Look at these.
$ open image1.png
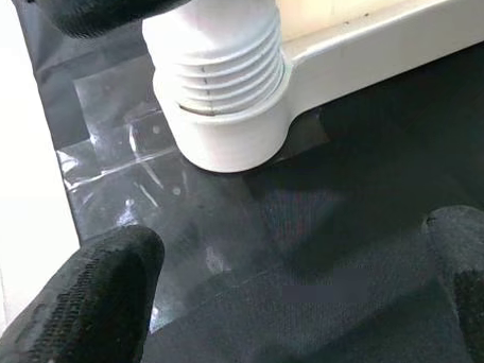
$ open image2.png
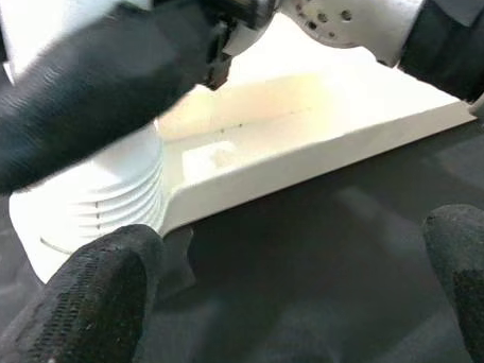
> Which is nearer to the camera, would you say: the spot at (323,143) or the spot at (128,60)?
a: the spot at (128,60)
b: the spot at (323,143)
a: the spot at (128,60)
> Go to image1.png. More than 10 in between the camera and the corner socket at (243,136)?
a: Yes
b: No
b: No
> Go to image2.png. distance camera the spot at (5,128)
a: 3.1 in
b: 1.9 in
a: 3.1 in
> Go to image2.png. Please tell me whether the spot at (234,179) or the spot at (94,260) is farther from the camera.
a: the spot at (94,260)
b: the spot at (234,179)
b: the spot at (234,179)
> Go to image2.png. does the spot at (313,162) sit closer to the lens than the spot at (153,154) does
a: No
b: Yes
a: No
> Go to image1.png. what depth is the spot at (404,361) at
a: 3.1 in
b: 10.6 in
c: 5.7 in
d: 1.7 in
c: 5.7 in
